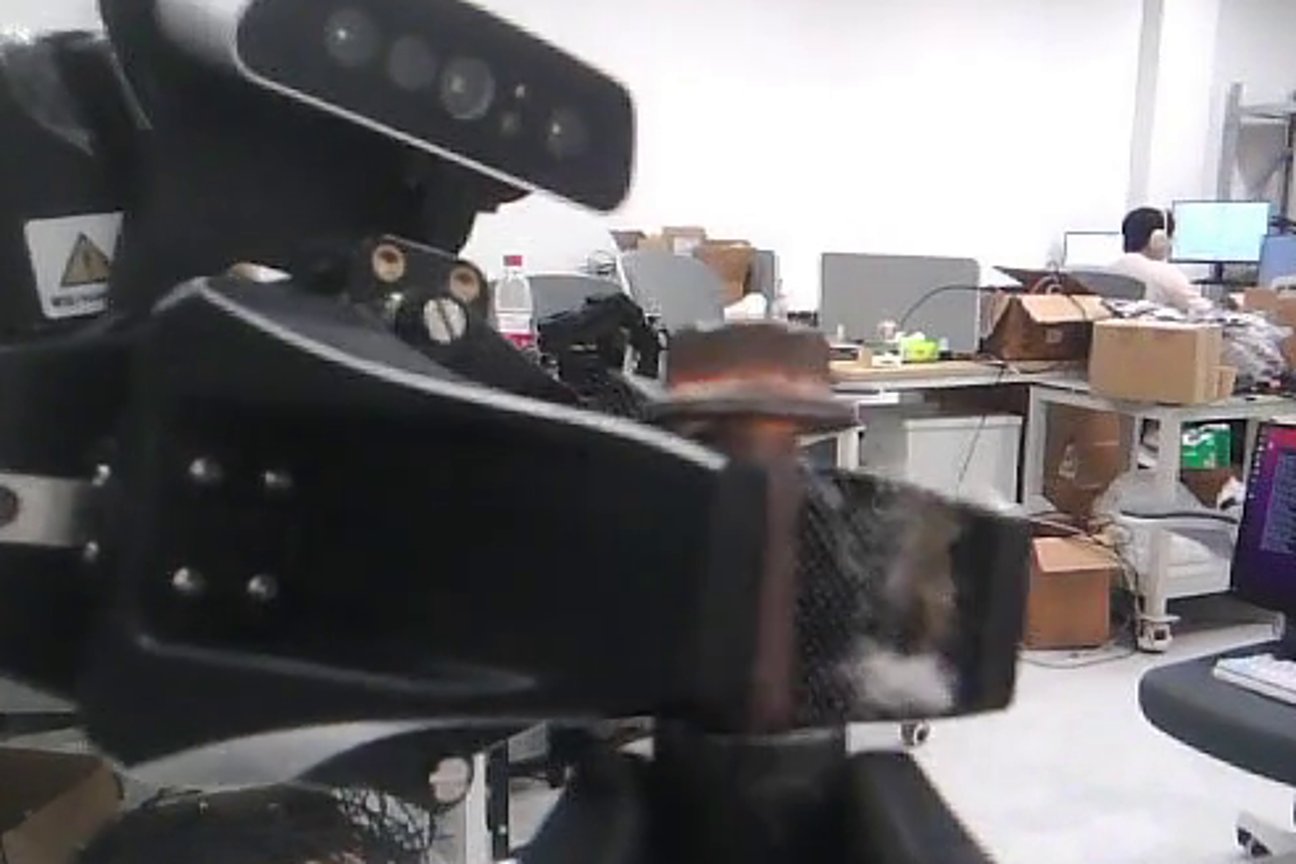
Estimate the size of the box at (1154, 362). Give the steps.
True size ≈ 33.4 cm
Opposite edges: (1091, 362), (1218, 362)
Size in the image = 1218 - 1091 = 127 px
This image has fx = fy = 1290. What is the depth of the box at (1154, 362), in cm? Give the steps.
Depth = focal length × true size / size in the image = 1290 × 33.4 / 127 = 339.3 cm
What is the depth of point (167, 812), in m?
2.055
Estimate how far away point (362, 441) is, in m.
0.132
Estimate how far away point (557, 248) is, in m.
4.240
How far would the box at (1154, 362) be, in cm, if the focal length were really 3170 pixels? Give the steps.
Depth = focal length × true size / size in the image = 3170 × 33.4 / 127 = 833.7 cm
